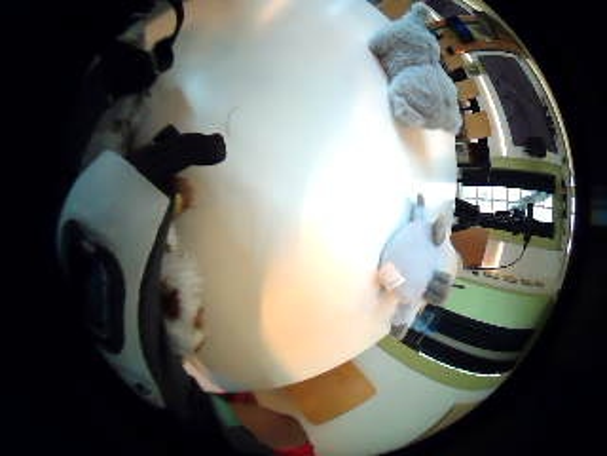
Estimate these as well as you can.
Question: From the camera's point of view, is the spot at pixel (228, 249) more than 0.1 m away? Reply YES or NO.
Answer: NO

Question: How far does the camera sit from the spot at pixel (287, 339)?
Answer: 0.103 m

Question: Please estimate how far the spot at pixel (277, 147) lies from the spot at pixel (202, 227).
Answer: 0.062 m

